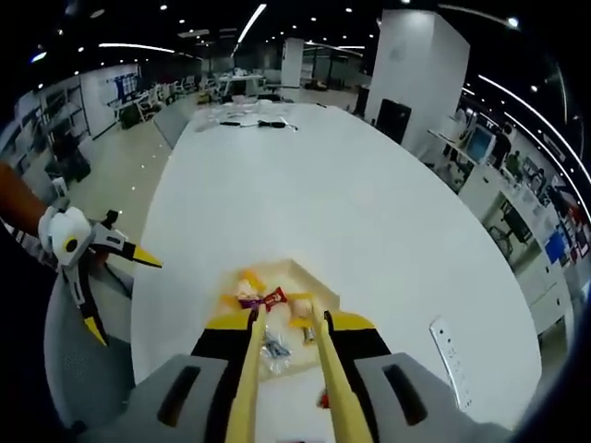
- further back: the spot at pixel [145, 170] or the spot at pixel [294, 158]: the spot at pixel [145, 170]
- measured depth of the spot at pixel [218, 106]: 113.2 centimeters
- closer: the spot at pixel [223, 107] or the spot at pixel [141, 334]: the spot at pixel [141, 334]
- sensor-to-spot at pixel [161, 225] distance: 41.4 centimeters
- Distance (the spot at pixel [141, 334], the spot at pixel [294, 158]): 68.3 centimeters
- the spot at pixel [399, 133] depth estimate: 208.3 centimeters
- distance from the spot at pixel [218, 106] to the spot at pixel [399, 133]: 219.3 centimeters
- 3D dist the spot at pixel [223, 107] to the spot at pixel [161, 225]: 108.5 centimeters
